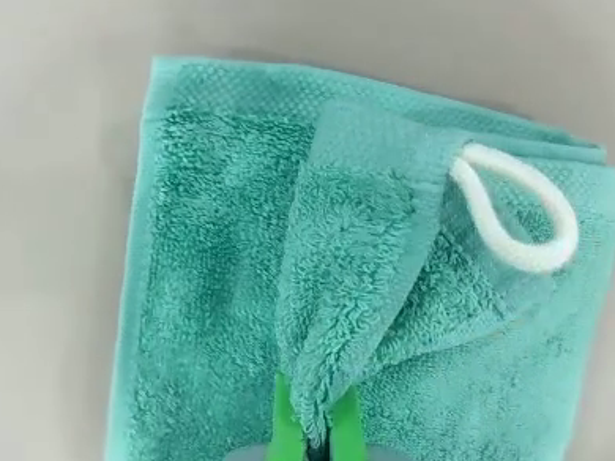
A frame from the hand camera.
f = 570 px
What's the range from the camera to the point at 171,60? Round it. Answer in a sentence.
The z-distance from the camera to the point at 171,60 is 18 centimeters.
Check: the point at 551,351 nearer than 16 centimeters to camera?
no
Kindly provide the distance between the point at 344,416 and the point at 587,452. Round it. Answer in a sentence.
A string stretched from the point at 344,416 to the point at 587,452 would measure 17 centimeters.
